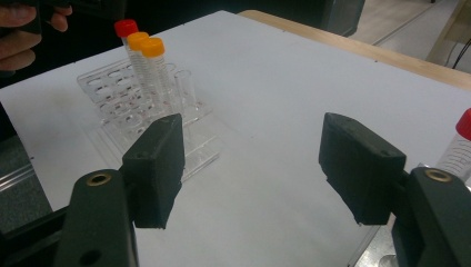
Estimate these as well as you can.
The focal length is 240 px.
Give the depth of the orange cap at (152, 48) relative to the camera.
approx. 21.9 cm
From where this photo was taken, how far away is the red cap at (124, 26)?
approx. 24.4 cm
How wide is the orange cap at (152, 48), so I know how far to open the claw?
approx. 2.0 cm
